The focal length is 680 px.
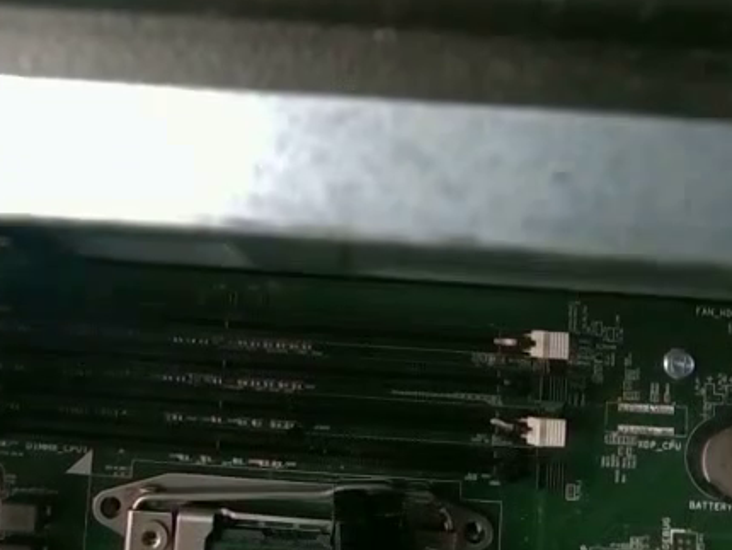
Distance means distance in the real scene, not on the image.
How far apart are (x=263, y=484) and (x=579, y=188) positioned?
6.19 inches

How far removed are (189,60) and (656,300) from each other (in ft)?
0.579

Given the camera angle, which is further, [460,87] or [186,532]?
[186,532]

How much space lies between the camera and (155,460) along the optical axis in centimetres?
17.3

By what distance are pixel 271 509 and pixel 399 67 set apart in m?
0.159

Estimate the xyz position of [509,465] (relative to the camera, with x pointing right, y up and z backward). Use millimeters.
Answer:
(37, -49, -177)

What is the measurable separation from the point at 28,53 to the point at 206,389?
15.1cm

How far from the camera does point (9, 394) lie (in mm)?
169

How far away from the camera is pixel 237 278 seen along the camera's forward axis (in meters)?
0.177

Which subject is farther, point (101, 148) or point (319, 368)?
point (319, 368)

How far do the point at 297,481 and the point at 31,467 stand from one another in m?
0.069

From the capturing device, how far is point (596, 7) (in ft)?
0.102

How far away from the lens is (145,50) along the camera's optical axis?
0.100 ft

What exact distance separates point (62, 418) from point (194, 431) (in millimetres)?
35

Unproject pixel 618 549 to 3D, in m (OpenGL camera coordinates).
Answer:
(0.065, -0.071, -0.179)

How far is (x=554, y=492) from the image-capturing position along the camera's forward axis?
0.587 ft

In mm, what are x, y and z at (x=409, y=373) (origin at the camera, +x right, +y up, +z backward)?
(11, -25, -177)

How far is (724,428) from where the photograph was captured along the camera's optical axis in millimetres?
183

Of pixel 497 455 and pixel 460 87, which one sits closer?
pixel 460 87

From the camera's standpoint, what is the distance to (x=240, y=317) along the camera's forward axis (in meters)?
0.176

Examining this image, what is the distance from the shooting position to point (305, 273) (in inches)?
7.03
